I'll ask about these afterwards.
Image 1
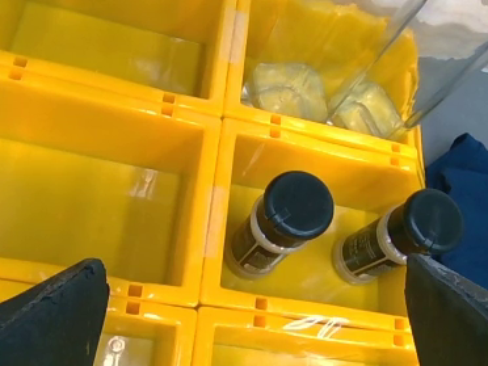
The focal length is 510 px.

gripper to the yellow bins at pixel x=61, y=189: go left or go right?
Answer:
Left.
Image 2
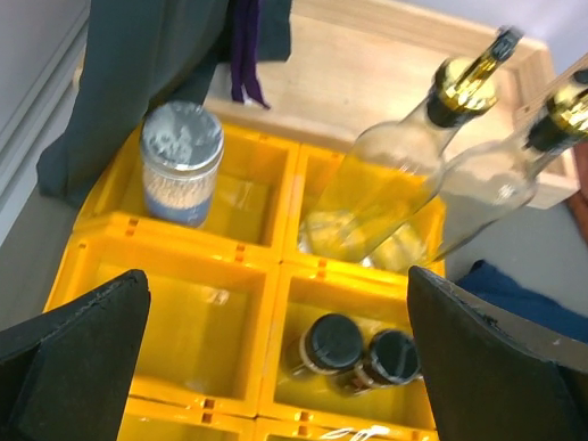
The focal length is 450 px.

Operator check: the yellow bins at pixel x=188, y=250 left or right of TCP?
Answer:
Left.
